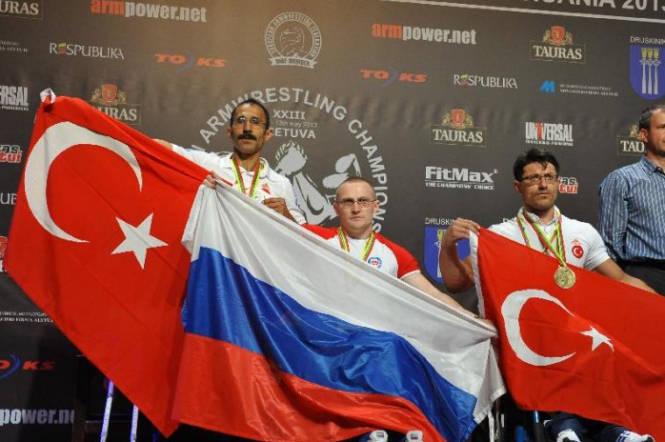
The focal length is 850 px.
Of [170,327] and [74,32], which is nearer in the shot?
[170,327]

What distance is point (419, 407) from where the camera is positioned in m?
3.26

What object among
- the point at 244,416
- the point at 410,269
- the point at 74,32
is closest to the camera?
the point at 244,416

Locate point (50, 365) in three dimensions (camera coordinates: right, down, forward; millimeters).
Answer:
(-1518, 779, 4616)

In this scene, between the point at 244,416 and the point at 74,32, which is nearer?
the point at 244,416

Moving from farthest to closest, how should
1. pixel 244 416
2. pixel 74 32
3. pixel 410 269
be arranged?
pixel 74 32 > pixel 410 269 > pixel 244 416

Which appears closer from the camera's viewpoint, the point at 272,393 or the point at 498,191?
the point at 272,393

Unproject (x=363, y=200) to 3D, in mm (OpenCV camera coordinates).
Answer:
(134, -89, 3686)

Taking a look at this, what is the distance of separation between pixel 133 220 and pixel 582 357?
6.34 ft

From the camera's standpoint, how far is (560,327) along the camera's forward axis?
3498 mm

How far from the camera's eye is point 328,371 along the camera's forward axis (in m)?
3.24

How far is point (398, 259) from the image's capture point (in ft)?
12.4

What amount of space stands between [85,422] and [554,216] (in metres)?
2.27

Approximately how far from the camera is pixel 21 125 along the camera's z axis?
4.67 metres

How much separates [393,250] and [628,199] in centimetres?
114

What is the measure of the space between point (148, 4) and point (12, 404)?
230cm

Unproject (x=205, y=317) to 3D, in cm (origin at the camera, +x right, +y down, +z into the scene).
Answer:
(-49, 37, 326)

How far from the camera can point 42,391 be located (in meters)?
4.59

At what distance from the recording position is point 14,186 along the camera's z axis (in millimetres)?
4643

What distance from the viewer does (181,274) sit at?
3492 millimetres

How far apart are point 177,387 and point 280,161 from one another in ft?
6.35

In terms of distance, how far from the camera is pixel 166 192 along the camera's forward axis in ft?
11.8

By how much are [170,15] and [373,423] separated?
9.12 ft
